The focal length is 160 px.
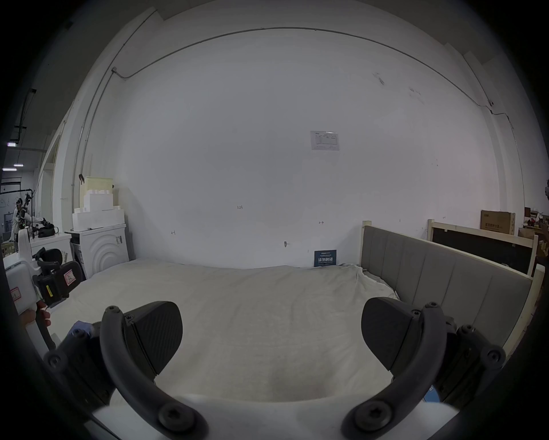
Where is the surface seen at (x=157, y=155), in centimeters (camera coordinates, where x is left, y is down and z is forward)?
(111.2, -61.7, 120.6)

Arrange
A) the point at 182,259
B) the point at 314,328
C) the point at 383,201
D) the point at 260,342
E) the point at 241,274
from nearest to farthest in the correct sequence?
the point at 260,342 → the point at 314,328 → the point at 241,274 → the point at 383,201 → the point at 182,259

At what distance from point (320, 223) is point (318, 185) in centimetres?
29.1

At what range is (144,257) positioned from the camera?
1.313 meters

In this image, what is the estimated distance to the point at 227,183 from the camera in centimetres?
120.2

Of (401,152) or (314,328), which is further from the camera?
(401,152)

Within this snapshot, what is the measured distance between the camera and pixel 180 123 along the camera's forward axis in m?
1.168

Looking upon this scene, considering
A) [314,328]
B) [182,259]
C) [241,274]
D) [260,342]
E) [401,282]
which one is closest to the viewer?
[260,342]

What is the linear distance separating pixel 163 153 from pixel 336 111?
5.199 feet

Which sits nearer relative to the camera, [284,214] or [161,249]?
[284,214]

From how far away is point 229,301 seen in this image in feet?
2.355

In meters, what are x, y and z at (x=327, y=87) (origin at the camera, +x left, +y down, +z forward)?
(-0.472, -1.184, 1.080)

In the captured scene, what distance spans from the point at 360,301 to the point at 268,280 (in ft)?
1.847

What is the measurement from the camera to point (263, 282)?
0.943 m

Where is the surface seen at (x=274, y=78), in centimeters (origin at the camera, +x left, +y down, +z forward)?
(0.2, -127.0, 109.3)

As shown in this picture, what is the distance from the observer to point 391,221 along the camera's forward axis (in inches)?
45.77

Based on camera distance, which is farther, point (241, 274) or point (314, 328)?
point (241, 274)

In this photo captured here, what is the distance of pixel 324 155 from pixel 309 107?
17.69 inches

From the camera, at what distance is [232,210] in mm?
1219

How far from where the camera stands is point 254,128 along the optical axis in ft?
3.773

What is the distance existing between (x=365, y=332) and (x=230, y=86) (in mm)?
1718

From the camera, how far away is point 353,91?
1.068 metres

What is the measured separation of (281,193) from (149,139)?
1471 millimetres
